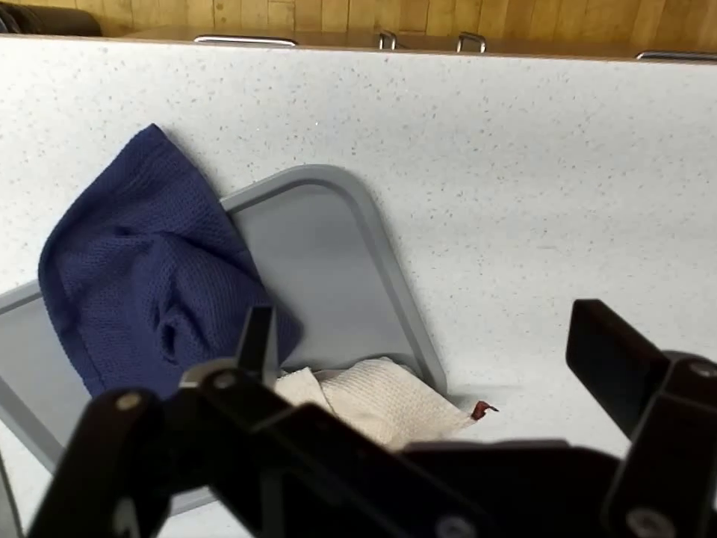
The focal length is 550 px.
[request] point (309, 104) or point (600, 366) nearer to camera
[reply] It looks like point (600, 366) is nearer.
[request] Could you estimate how far point (356, 215) is from the camera?
[reply] It's 18 inches away.
[request] how far away is point (309, 104) from point (133, 202)
[reply] Close to 7 inches.
